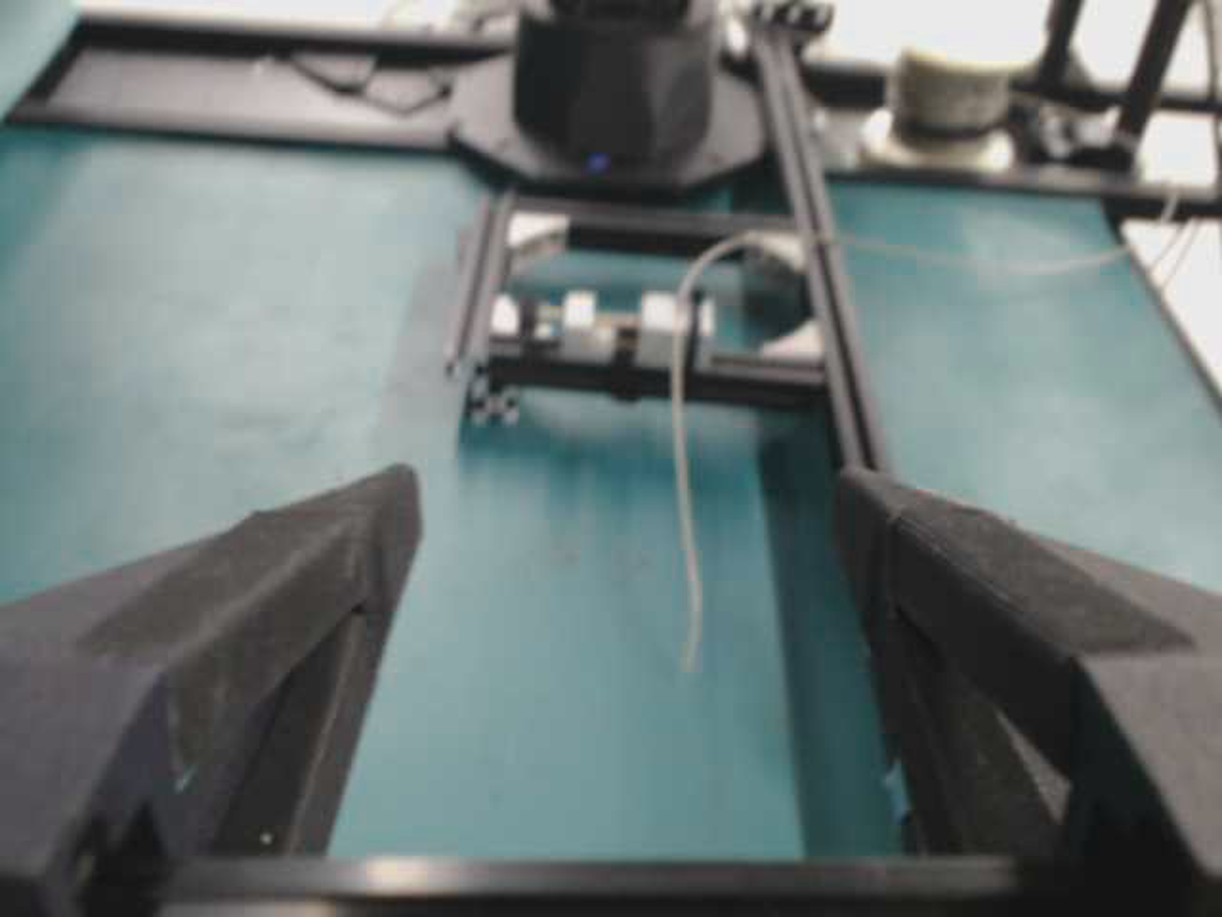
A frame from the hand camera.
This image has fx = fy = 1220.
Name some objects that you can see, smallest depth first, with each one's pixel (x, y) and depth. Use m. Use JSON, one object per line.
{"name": "black metal frame", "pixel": [732, 379], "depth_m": 0.546}
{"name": "white cable", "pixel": [1053, 268], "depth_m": 0.703}
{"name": "beige cylindrical spool", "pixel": [928, 90], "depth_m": 0.766}

